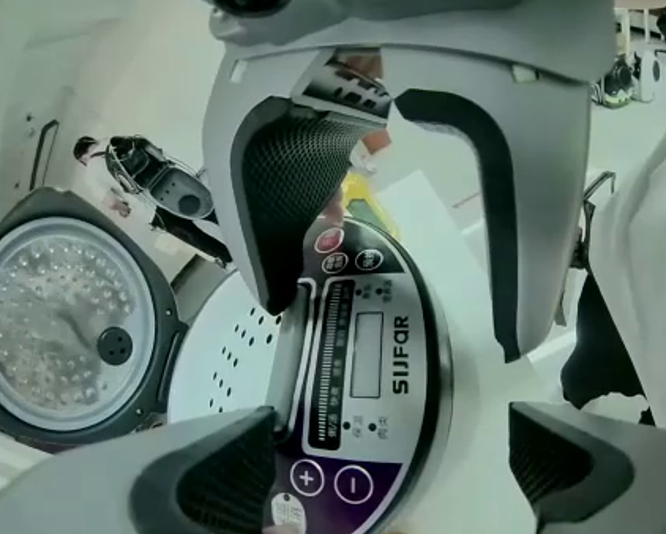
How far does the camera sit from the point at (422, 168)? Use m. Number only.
1.77
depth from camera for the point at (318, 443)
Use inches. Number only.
3
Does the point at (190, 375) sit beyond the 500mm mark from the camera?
no
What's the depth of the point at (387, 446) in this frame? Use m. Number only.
0.08
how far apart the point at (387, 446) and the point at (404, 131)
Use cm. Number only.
278
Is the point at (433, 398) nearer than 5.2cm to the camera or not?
no
